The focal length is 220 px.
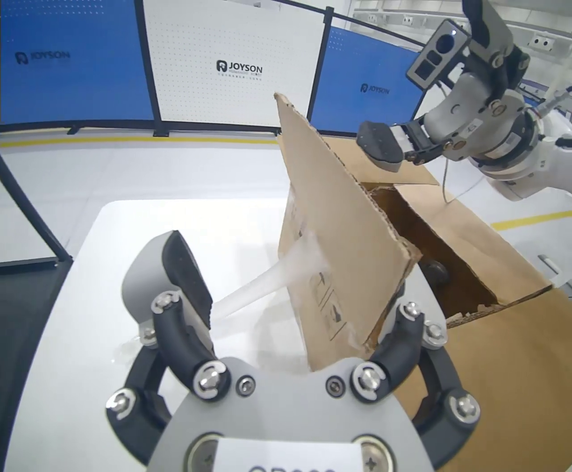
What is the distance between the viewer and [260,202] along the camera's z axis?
530 millimetres

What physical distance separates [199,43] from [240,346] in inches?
90.31

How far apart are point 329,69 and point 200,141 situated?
4.685ft

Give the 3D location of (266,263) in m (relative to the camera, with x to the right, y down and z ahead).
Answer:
(-0.046, 0.052, 0.400)

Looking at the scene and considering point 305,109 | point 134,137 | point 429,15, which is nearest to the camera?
point 134,137

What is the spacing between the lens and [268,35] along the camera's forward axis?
1.713 m

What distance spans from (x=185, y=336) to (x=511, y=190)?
357 millimetres

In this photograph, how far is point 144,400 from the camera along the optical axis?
0.221 ft

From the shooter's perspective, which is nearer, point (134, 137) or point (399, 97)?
point (134, 137)

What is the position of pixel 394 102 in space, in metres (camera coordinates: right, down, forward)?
(1.189, -1.541, 2.381)

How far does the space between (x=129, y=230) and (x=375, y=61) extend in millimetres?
2643

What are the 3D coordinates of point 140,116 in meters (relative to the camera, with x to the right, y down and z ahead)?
(-1.397, -1.106, 1.894)

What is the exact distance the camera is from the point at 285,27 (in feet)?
5.559

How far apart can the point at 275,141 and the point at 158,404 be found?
99.05 inches

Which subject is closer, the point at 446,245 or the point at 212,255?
the point at 446,245

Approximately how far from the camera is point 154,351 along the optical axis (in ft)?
0.262

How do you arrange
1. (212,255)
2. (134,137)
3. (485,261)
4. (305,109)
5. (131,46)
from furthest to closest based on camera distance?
(305,109) > (134,137) > (131,46) > (212,255) > (485,261)

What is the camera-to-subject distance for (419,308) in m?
0.083

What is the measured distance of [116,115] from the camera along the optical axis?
6.022ft

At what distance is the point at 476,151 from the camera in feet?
0.636

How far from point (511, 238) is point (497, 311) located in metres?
2.291

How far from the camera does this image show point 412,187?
37.3cm

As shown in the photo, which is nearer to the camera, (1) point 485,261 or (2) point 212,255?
(1) point 485,261
